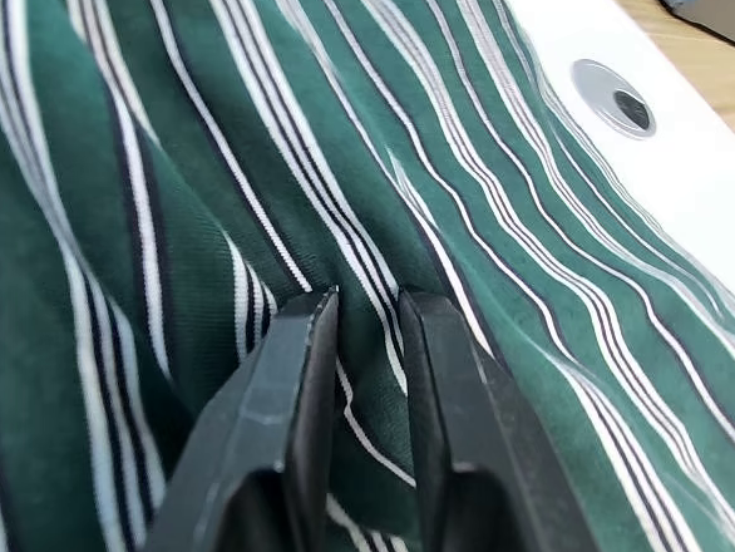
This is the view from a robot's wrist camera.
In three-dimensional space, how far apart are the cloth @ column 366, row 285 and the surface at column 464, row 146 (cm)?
I get 8.5 centimetres.
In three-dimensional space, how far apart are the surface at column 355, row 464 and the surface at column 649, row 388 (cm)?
I get 10.9 centimetres.
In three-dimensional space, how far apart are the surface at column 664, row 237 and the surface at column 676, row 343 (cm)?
I get 7.5 centimetres.
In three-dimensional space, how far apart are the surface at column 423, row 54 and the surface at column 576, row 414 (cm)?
I get 14.3 centimetres.
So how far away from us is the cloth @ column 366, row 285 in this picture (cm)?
I'd say 10.4 centimetres.
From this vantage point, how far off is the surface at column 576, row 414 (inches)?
3.8 inches.
